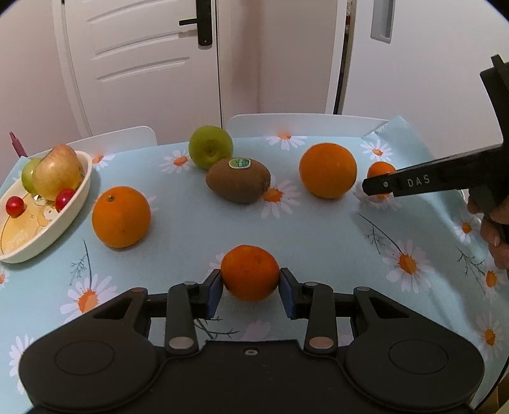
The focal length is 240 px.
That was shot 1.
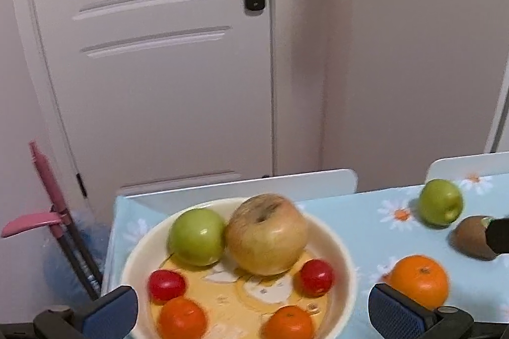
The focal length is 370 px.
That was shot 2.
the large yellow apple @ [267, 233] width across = 7 cm
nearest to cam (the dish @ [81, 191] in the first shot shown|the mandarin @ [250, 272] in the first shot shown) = the mandarin
